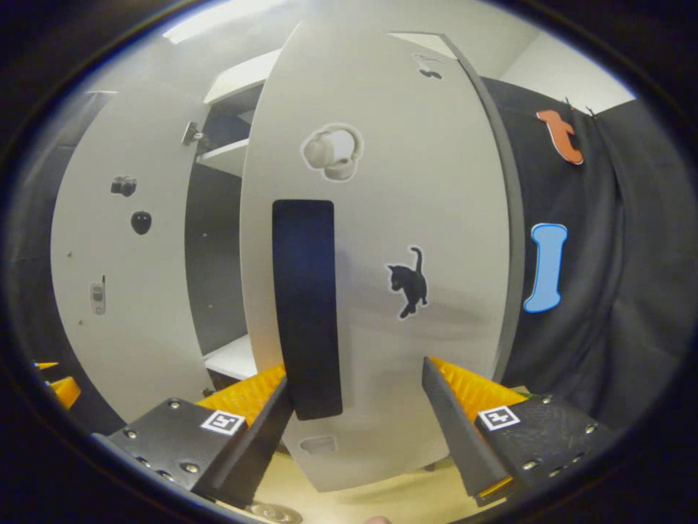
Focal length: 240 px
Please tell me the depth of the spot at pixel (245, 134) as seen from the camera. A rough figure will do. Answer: 0.49 m
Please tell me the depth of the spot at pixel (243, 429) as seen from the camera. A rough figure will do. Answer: 0.06 m
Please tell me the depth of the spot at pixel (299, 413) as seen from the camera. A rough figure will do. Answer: 0.11 m
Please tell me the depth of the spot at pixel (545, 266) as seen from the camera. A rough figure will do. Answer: 0.47 m
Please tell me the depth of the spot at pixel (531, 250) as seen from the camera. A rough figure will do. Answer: 0.49 m
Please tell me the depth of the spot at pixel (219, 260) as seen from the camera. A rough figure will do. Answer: 0.46 m
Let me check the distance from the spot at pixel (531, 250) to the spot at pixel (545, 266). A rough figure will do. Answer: 0.07 m
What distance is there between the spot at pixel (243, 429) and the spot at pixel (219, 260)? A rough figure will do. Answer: 0.48 m
